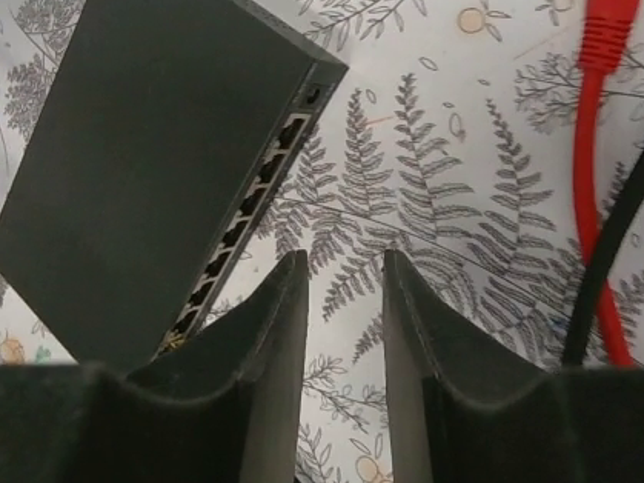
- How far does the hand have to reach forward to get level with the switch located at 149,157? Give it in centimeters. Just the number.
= 6.8
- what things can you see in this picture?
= there's a dark box with a row of ports along one side, a red cable, a black cable and a white surface with a leafy print.
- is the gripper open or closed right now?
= it's open, with a gap between the two fingers.
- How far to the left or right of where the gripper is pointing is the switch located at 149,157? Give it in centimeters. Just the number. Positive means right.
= -7.2
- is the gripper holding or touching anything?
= nothing that i can see
